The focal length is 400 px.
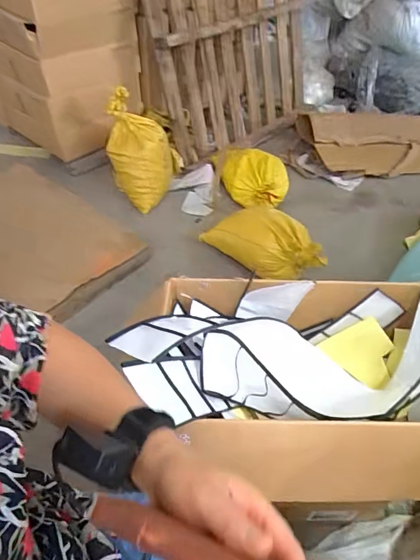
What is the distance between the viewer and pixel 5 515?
266 millimetres

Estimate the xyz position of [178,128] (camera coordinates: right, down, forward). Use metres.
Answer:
(-0.143, -0.710, 1.978)

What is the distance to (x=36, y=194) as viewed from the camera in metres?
1.574

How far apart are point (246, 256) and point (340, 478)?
1056 millimetres

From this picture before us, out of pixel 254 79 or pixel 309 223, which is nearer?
pixel 309 223

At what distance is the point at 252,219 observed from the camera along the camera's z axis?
4.835 ft

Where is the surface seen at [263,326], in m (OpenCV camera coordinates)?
(0.100, 0.087, 0.731)

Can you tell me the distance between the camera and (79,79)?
173.8 centimetres

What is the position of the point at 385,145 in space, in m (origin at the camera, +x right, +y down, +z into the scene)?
(0.897, -0.680, 2.072)

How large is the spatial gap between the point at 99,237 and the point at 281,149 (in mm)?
1167

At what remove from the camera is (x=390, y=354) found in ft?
2.434

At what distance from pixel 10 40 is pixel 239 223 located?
115.8cm

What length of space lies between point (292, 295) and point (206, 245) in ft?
3.092

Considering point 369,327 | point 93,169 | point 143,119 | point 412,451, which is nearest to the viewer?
point 412,451

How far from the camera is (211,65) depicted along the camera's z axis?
2.109 m

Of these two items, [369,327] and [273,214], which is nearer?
[369,327]

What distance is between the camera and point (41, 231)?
59.23 inches

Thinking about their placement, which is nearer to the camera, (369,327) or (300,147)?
(369,327)

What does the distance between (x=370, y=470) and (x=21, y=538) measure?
16.13 inches

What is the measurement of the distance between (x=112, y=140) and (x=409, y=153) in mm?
1480

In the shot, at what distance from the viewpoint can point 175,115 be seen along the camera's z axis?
203.9 cm

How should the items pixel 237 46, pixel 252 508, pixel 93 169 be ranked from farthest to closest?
pixel 237 46
pixel 93 169
pixel 252 508

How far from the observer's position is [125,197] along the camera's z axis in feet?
6.013
